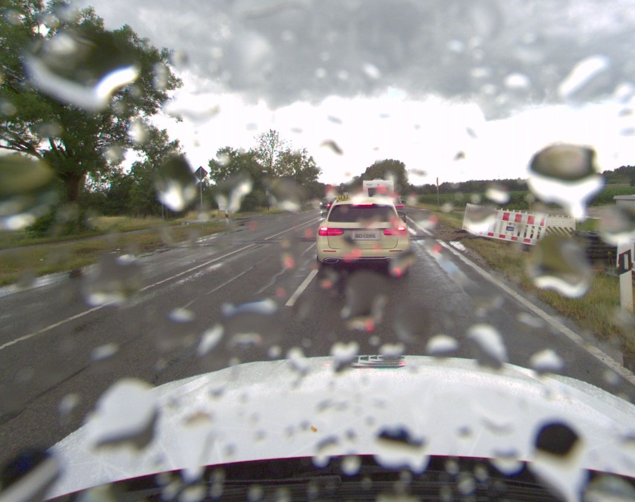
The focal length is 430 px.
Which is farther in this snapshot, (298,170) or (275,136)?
(298,170)

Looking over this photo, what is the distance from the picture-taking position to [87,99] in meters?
23.0

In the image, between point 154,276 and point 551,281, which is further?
point 154,276

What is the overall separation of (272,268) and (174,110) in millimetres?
19084

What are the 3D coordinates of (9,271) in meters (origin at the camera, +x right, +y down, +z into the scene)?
(-7.79, 0.42, 12.15)

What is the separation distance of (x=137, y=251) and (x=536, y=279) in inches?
480

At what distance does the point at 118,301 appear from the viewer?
7.16m

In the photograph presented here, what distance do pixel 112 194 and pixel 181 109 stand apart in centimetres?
5615

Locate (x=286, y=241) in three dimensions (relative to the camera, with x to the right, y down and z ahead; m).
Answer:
(-1.01, -0.38, 15.29)

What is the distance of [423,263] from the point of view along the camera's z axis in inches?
367

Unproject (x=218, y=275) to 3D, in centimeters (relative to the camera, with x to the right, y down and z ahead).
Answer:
(-189, 43, 891)

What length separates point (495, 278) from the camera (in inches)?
290

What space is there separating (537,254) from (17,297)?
38.4 feet

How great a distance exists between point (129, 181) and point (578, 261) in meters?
73.5

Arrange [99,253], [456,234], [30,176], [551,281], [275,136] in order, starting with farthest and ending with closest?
[30,176]
[275,136]
[99,253]
[456,234]
[551,281]

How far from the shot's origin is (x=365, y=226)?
25.1ft

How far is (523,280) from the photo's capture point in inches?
271

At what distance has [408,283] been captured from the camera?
7380 mm

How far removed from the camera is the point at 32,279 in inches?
416

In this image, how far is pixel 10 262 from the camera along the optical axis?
547 inches

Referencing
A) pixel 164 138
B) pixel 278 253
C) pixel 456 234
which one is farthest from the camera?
pixel 164 138

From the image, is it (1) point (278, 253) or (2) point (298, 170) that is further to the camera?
(2) point (298, 170)

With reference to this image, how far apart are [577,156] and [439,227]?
299 inches
